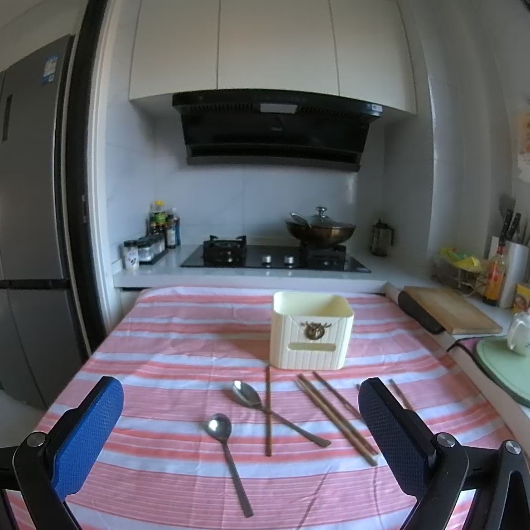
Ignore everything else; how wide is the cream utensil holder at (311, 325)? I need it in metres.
~0.159 metres

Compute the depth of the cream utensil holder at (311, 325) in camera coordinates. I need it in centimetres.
~51.9 centimetres

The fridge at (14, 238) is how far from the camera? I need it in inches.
~34.9 inches

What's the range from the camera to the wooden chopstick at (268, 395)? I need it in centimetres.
~48.9 centimetres

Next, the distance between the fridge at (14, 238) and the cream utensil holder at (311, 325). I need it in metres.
~1.200 metres

